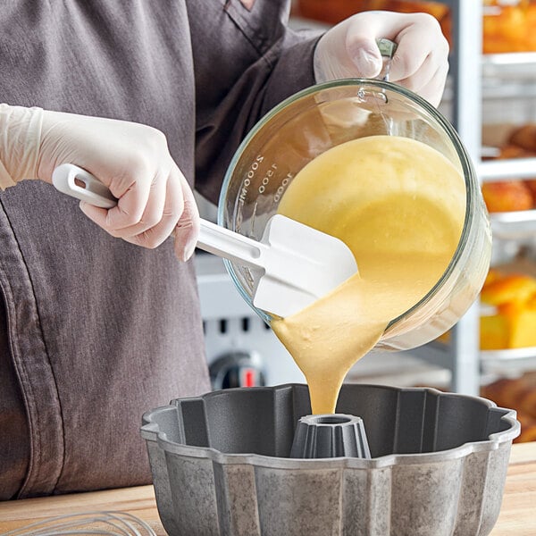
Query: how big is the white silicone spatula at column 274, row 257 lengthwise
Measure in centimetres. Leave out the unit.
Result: 22.1
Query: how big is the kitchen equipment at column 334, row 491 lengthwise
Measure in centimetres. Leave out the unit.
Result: 22.6
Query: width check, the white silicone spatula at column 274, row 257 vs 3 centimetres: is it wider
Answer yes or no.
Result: Yes
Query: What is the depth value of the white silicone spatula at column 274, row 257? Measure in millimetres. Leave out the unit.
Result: 1024
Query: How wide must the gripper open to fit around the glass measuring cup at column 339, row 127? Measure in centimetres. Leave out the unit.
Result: 20.2
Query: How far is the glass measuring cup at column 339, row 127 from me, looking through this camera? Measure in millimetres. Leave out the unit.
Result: 1101
